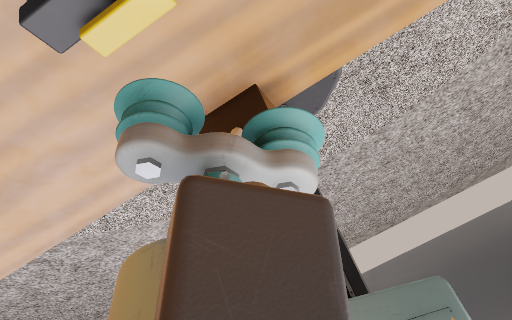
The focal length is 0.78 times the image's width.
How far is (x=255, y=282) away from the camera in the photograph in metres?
0.07

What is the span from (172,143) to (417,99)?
2.05 meters

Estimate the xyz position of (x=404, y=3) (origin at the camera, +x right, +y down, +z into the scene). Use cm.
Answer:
(14.9, -15.7, 40.4)

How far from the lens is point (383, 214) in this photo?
10.083ft

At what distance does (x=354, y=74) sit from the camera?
1680 millimetres

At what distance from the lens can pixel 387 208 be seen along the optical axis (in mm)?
3002

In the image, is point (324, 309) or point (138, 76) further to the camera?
point (138, 76)

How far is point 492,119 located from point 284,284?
274.7 centimetres

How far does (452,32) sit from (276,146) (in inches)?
71.14

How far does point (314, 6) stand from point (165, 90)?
27.6 centimetres

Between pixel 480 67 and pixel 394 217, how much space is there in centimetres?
155.8

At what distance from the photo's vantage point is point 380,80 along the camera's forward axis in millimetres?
1767

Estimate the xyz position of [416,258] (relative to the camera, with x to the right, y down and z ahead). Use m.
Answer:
(1.619, 0.993, 4.052)

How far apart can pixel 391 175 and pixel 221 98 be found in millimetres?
2333

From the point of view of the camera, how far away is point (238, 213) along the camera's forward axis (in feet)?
0.24

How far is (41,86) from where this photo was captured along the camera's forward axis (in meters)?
0.35

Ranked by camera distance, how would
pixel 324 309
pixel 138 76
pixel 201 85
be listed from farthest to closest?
pixel 201 85, pixel 138 76, pixel 324 309

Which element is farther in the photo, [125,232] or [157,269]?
[125,232]

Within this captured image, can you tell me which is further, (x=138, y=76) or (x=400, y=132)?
(x=400, y=132)

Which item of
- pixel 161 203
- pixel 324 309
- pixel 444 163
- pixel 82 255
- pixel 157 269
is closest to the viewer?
pixel 324 309

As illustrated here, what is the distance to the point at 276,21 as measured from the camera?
1.217ft

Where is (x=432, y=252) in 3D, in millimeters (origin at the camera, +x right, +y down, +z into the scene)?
(1760, 923, 4007)

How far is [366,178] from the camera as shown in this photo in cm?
248.9
